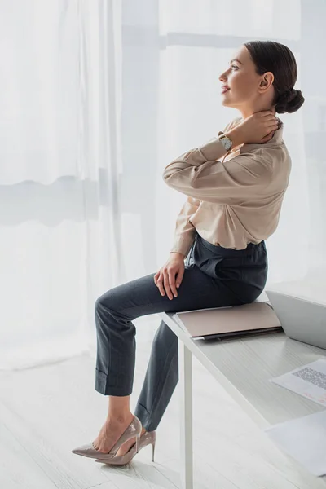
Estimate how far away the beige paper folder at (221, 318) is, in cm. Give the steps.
Endpoints: (182, 327), (276, 314)
Physical span ≈ 23.4 cm
Span in pixels = √((276 - 182)² + (327 - 314)²) = 95 px
Focal length ≈ 650 px
Depth = focal length · physical span / span in pixels = 650 · 23.4 / 95 = 160.1 cm
